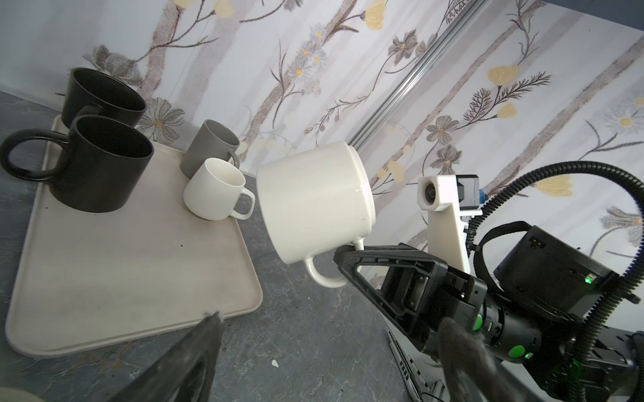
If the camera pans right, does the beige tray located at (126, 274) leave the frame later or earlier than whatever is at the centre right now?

earlier

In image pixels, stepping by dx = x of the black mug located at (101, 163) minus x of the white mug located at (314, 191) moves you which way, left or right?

left

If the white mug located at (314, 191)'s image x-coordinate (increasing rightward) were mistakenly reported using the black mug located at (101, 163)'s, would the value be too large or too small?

too small

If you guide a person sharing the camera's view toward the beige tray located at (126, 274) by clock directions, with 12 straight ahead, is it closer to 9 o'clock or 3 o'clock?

9 o'clock

